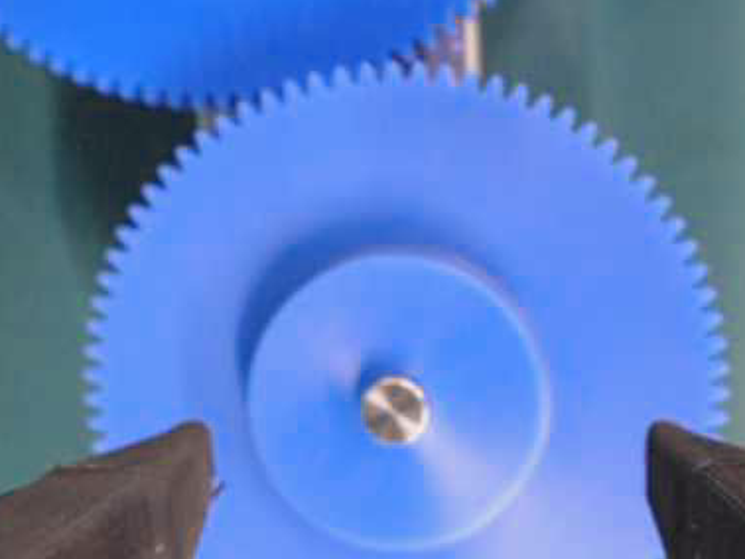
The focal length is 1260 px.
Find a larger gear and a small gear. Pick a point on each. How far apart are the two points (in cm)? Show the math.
Larger gear: at (428, 254), depth ≈ 22.6 cm
Small gear: at (156, 16), depth ≈ 24.1 cm
Difference across the image ≈ 7.1 cm
Depth difference = 24.1 - 22.6 = 1.5 cm
Total distance = √(difference across the image² + depth difference²) = √(7.1² + 1.5²) = 7.3 cm
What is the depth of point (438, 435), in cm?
22.9
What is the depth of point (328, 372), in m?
0.227
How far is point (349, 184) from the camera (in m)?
0.229
